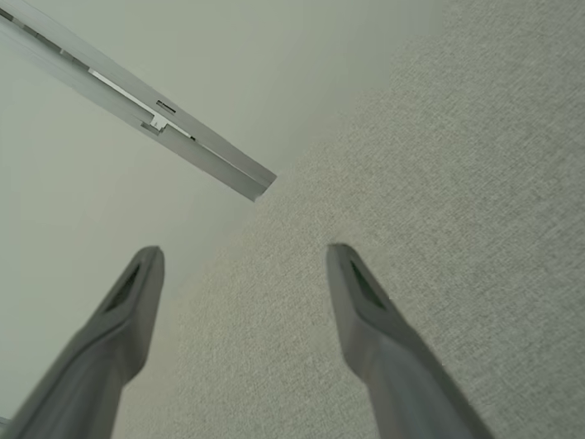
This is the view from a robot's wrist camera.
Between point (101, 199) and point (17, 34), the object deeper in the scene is point (101, 199).
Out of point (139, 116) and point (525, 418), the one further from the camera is point (139, 116).
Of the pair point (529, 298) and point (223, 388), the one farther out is point (223, 388).
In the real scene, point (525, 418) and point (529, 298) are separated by five centimetres, point to point.
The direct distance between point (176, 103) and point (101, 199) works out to twenty-five centimetres.
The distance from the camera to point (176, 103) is sixty-nine centimetres.
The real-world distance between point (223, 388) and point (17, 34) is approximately sixty-five centimetres.
